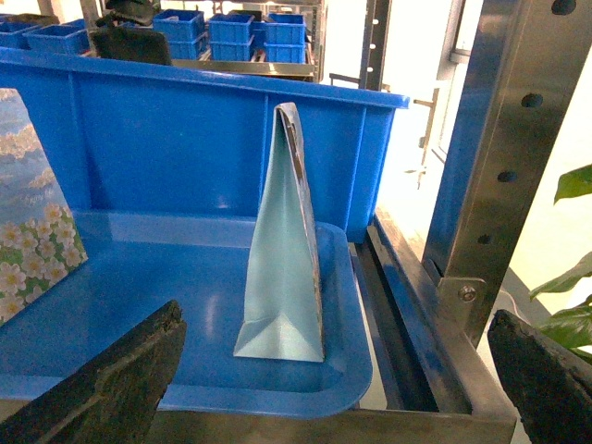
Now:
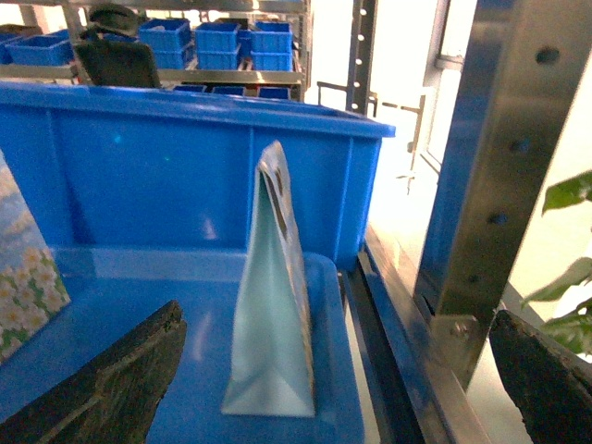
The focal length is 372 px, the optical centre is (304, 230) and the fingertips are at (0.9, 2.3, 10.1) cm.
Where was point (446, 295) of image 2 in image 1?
[454, 257]
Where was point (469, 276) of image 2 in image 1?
[478, 237]
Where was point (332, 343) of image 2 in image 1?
[341, 299]
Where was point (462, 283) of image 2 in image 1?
[470, 246]
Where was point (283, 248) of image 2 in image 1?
[298, 192]
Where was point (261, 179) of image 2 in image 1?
[278, 119]
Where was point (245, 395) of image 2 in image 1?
[257, 339]
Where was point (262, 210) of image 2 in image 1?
[278, 154]
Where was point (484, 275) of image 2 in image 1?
[493, 236]
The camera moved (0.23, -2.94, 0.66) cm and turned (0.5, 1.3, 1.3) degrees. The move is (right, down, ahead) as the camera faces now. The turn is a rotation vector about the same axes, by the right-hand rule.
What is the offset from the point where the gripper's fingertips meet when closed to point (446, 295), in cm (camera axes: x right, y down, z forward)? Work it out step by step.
Match in image 1: (454, 257)
Lens distortion: small
With the camera's turn undone = (454, 257) rotated by (-0.5, -1.3, -1.3) degrees = (445, 257)
Shift in y = 257 − 295 = -38 px
Pixels from centre = 257 − 230 = 27 px
Depth = (focal length × move down − pixels from centre × move ahead) / shift = (372 × (-2.94) − 27 × 0.66) / (-38) = (-1093.68 − 17.82) / (-38) = -1111.5 / (-38) = 29.2 cm
Right of the camera = (x − centre x) × depth / focal length = (446 − 304) × 29.2 / 372 = 11.1 cm
Down from the camera = (y − centre y) × depth / focal length = (295 − 230) × 29.2 / 372 = 5.1 cm
From the fingertips = (right, down, depth) − fingertips = (11.1, 5.1, 29.2) − (0.9, 2.3, 10.1) = (10.2, 2.8, 19.1) cm
Would closing now pinch that exact spot? no
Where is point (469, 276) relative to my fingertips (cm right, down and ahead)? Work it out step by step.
Match in image 1: (478, 237)
Lens distortion: small
With the camera's turn undone = (478, 237) rotated by (-0.5, -1.3, -1.3) degrees = (468, 236)
Shift in y = 236 − 276 = -40 px
Pixels from centre = 236 − 230 = 6 px
Depth = (focal length × move down − pixels from centre × move ahead) / shift = (372 × (-2.94) − 6 × 0.66) / (-40) = (-1093.68 − 3.96) / (-40) = -1097.64 / (-40) = 27.4 cm
Right of the camera = (x − centre x) × depth / focal length = (469 − 304) × 27.4 / 372 = 12.2 cm
Down from the camera = (y − centre y) × depth / focal length = (276 − 230) × 27.4 / 372 = 3.4 cm
From the fingertips = (right, down, depth) − fingertips = (12.2, 3.4, 27.4) − (0.9, 2.3, 10.1) = (11.3, 1.1, 17.3) cm
Would closing now pinch that exact spot? no
